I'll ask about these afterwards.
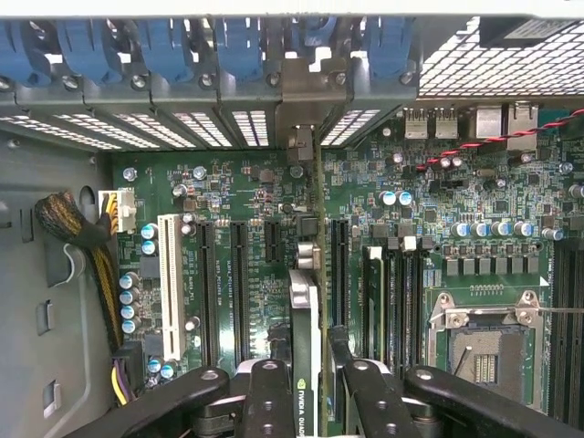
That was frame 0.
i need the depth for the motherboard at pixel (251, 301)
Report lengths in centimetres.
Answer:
22.4 cm
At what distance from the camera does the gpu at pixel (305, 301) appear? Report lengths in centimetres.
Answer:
13.9 cm
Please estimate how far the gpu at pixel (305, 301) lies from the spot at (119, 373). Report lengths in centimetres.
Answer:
12.7 cm
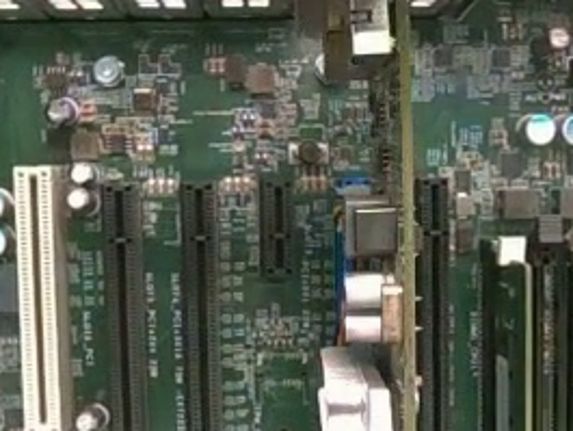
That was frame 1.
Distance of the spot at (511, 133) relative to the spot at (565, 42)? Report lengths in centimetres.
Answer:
2.8 cm
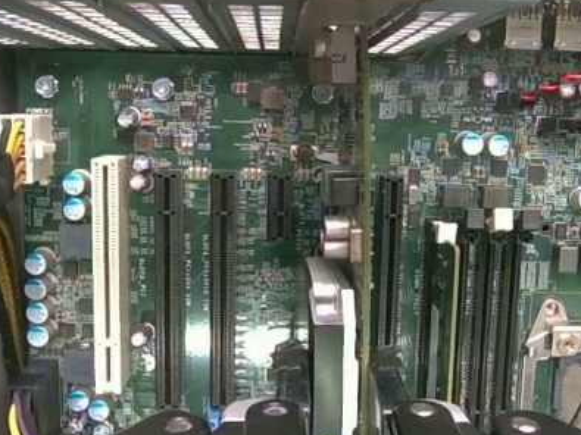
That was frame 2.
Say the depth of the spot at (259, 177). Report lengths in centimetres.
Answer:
21.7 cm
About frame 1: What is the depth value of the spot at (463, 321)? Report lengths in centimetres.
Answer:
23.3 cm
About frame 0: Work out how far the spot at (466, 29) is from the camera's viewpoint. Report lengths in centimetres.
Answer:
10.7 cm
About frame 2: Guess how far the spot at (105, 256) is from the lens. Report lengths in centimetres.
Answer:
20.9 cm
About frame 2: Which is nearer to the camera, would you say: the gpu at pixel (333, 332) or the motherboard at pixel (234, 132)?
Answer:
The gpu
